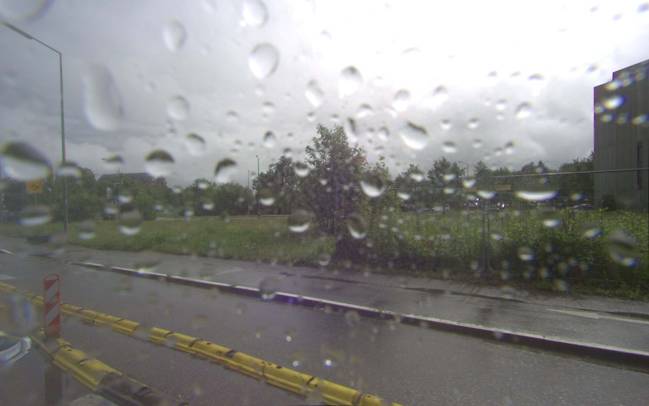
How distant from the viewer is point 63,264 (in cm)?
389

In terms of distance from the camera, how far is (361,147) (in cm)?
1658

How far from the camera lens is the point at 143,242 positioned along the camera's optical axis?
39.5ft

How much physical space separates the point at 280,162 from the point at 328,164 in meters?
40.2

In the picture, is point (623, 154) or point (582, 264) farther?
point (623, 154)

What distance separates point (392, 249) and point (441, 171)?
5883 centimetres

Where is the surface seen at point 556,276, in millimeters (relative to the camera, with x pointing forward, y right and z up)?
(5928, 4133, -1157)

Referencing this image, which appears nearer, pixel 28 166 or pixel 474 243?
pixel 474 243

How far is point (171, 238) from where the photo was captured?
12616mm

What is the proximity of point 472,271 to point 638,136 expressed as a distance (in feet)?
242

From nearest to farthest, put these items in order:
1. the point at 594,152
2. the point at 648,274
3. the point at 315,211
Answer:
the point at 648,274 → the point at 315,211 → the point at 594,152

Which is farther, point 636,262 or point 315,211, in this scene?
point 315,211

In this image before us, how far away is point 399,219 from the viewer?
773cm

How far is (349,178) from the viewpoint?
1683 cm

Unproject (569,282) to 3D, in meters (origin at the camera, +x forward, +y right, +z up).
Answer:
(5.90, 4.35, -1.25)

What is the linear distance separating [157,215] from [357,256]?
40.5m

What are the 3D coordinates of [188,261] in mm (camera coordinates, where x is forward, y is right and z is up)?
(9423, -3867, -1414)

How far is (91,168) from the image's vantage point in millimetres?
16868

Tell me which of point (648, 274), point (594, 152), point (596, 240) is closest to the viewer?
point (648, 274)

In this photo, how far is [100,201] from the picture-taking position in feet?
124

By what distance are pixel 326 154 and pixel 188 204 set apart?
67.2 m

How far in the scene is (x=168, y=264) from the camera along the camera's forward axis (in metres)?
8.84

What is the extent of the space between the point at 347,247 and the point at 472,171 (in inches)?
2563
